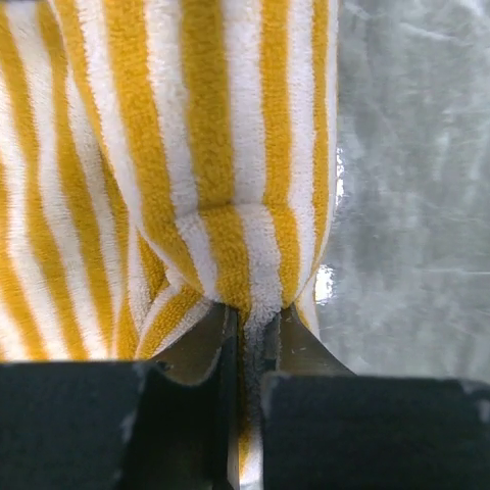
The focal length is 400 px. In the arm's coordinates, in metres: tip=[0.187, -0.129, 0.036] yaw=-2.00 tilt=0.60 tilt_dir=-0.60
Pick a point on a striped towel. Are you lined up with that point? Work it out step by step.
Striped towel: pixel (144, 176)
Spot straight below the gripper: (258, 268)
Gap right in the image: about -0.036 m
Gap up in the image: about 0.046 m
Image right, in the arm's axes = (cos(yaw), sin(yaw)) = (cos(-2.00), sin(-2.00)) = (-0.416, -0.909)
Image up, in the arm's axes = (-sin(yaw), cos(yaw)) = (0.909, -0.416)
Move = gap right * image right + gap up * image up = -0.036 * (-0.416, -0.909) + 0.046 * (0.909, -0.416) = (0.057, 0.014) m
Target = tip + move = (0.187, -0.129) + (0.057, 0.014) = (0.244, -0.115) m
Length of the move = sqrt(0.057^2 + 0.014^2) = 0.059 m
Lined up (within 0.02 m)? 0.059 >= 0.02, so no
